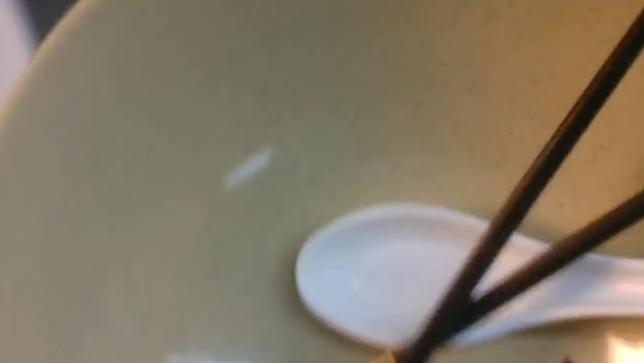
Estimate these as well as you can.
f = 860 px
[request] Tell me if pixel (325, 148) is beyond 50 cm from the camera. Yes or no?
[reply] no
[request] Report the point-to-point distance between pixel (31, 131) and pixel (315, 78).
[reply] 7.3 cm
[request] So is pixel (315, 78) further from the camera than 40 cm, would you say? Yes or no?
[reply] no
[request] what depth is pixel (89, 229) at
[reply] 22.0 cm
